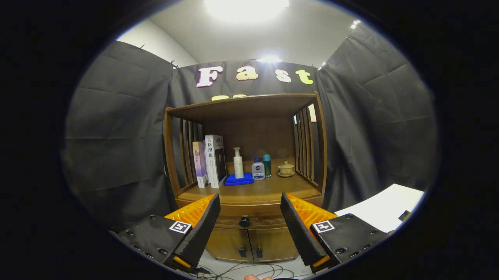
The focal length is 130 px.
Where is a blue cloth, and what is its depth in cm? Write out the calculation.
Pixel: (246, 180)
Opposite edges: (225, 180), (252, 177)
Apparent size = √((252 − 225)² + (180 − 177)²) = 27 px
Physical size ≈ 12.6 cm
Distance from the camera = focal length × physical size / apparent size = 130 × 12.6 / 27 = 60.7 cm
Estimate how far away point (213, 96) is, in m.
1.062
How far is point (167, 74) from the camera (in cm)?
94.6
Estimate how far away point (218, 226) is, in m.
0.353
